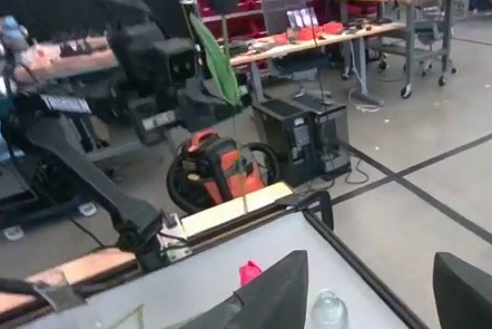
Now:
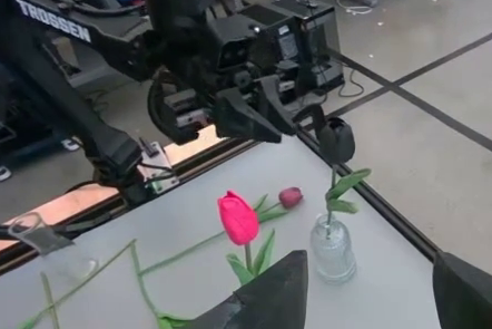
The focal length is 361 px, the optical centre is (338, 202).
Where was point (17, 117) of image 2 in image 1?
[42, 182]
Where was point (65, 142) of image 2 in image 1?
[81, 207]
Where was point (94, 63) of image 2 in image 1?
[125, 138]
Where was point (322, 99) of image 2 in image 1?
[329, 184]
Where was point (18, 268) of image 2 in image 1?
[31, 322]
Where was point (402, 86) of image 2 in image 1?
[405, 177]
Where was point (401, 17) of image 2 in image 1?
[405, 116]
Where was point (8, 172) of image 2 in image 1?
[21, 233]
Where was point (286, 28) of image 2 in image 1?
[301, 120]
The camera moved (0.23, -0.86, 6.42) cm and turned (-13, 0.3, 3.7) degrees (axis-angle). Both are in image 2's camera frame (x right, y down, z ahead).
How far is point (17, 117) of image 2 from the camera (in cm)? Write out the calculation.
Same point in image 1: (42, 182)
Lens distortion: too large to triangulate
Depth by eye: about 229.5 cm
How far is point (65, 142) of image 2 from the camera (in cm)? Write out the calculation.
Same point in image 1: (81, 207)
Lens distortion: small
Without the rotation = (81, 207) rotated by (13, -0.3, -3.7) degrees = (72, 141)
Parallax in x = 72 - 65 = 7 px, too small to triangulate
Depth by eye: about 241.4 cm
